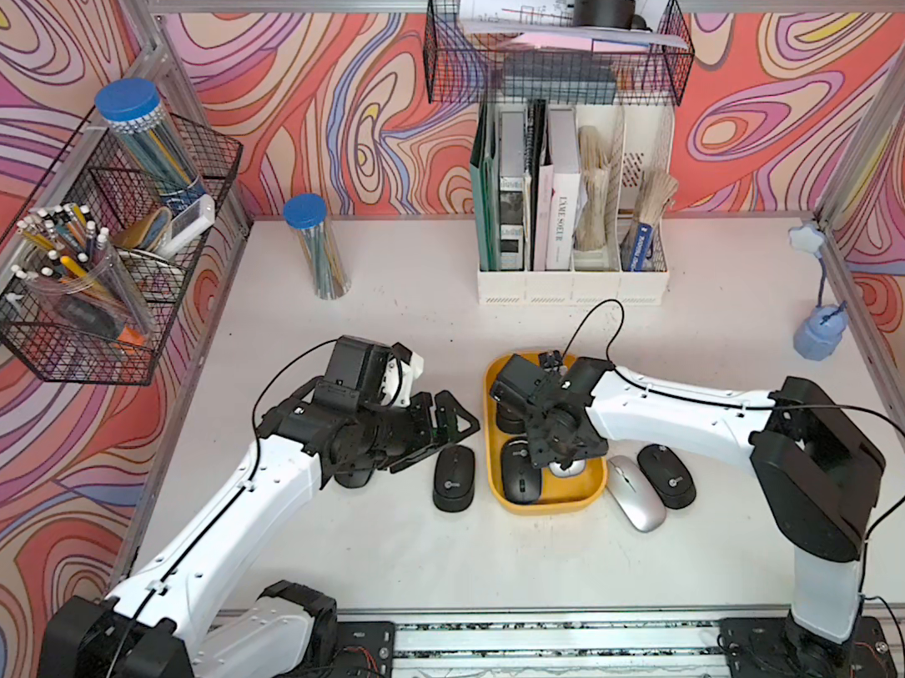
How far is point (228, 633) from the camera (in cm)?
55.3
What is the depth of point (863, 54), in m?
1.001
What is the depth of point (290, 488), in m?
0.528
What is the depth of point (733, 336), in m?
1.056
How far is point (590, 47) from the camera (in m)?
0.810
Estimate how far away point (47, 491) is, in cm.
74.9
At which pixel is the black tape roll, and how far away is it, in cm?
(590, 11), 84.2 cm
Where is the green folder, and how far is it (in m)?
(485, 173), 0.885 m
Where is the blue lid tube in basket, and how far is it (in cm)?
(133, 109), 70.4 cm
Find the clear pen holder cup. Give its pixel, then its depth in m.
(62, 249), 0.610 m
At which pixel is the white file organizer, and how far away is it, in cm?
(573, 203), 96.4 cm
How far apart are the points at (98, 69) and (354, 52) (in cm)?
36.0
